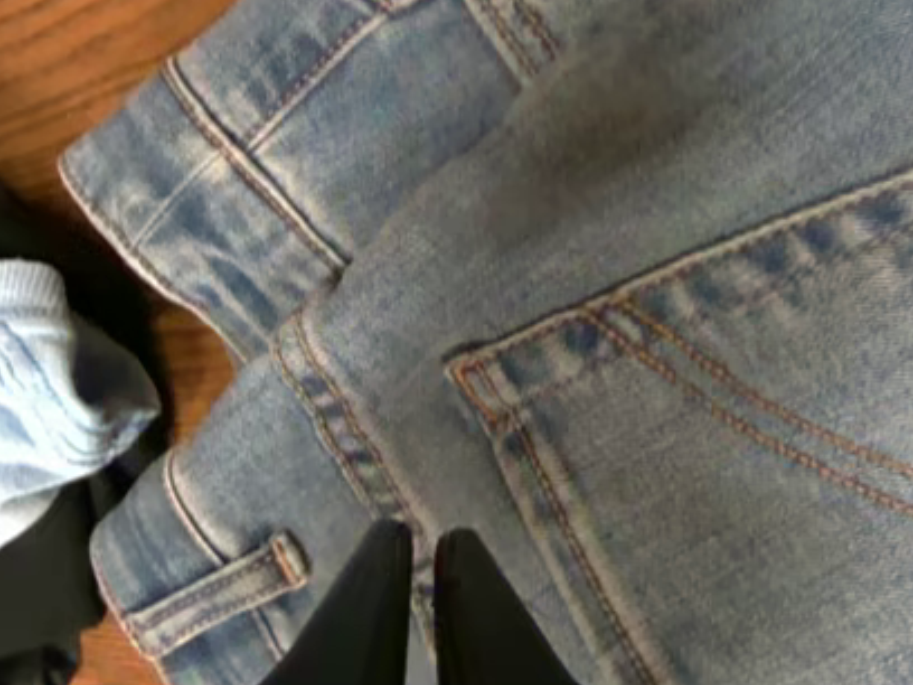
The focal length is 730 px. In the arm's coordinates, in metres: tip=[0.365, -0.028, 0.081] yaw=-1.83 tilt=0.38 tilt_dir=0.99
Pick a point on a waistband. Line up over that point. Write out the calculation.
Waistband: at (191, 175)
Going straight down, the gripper lands at: (536, 364)
Error right in the image ~ -0.085 m
Error up in the image ~ 0.033 m
Image right, in the arm's axes = (cos(yaw), sin(yaw)) = (cos(-1.83), sin(-1.83)) = (-0.256, -0.967)
Image up, in the arm's axes = (-sin(yaw), cos(yaw)) = (0.967, -0.256)
Move = error right * image right + error up * image up = -0.085 * (-0.256, -0.967) + 0.033 * (0.967, -0.256) = (0.054, 0.074) m
New position = tip + move = (0.365, -0.028) + (0.054, 0.074) = (0.419, 0.046) m
Distance to move = sqrt(0.054**2 + 0.074**2) = 0.092 m
Lined up to begin with (within 0.02 m)? 0.092 >= 0.02, so no
